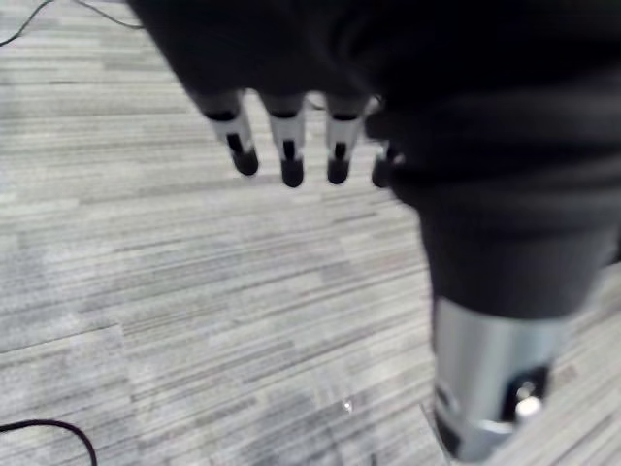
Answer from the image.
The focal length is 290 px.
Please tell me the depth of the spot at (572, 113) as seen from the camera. about 0.042 m
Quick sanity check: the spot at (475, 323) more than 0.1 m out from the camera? no
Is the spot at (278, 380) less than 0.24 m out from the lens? no
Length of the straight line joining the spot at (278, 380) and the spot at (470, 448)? about 0.486 m
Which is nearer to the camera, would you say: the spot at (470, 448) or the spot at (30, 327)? the spot at (470, 448)
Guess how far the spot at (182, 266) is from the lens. about 0.566 m
